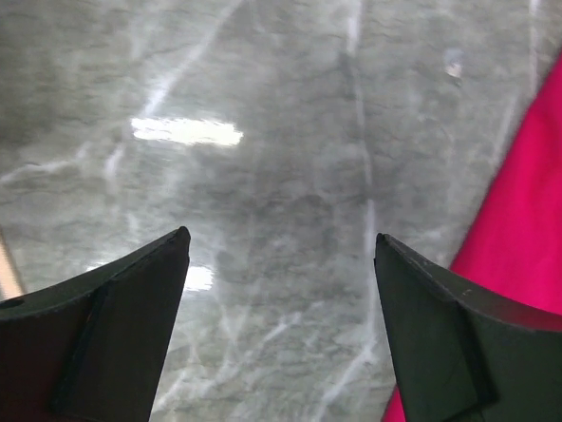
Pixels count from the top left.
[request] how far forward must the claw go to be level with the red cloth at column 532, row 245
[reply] approximately 0.03 metres
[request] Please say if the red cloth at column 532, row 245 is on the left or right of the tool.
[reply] right
